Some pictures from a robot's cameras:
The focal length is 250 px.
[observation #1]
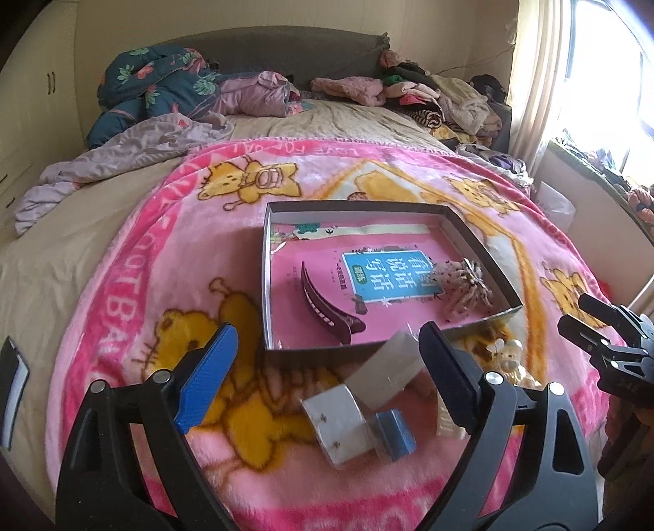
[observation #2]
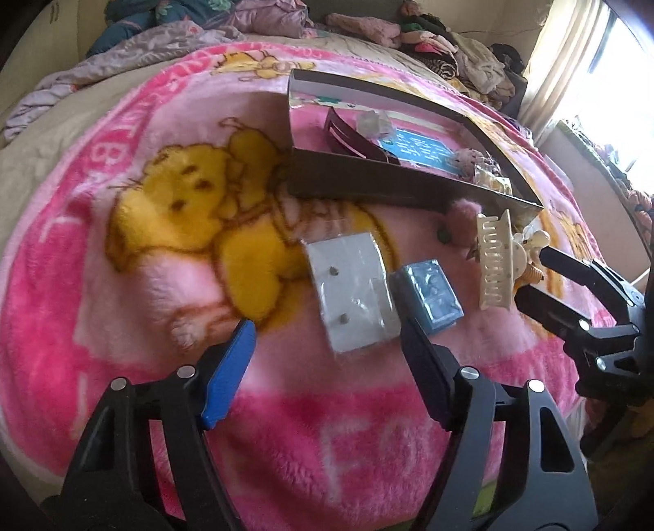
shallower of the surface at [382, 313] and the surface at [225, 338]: the surface at [225, 338]
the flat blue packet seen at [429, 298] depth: 5.1 inches
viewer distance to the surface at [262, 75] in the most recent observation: 12.9 inches
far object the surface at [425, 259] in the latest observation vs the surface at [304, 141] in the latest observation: the surface at [304, 141] in the latest observation
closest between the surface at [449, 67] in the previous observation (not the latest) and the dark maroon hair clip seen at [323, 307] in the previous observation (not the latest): the dark maroon hair clip seen at [323, 307] in the previous observation (not the latest)
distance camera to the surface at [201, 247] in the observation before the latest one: 12.5 inches
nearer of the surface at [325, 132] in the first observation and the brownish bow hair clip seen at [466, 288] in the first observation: the brownish bow hair clip seen at [466, 288] in the first observation
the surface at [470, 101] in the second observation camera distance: 24.3 inches
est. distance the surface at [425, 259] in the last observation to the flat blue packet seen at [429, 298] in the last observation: 2.1 inches
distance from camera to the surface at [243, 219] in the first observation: 14.7 inches
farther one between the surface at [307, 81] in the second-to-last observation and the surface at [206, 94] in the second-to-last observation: the surface at [307, 81] in the second-to-last observation
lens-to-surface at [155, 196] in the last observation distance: 5.8 inches
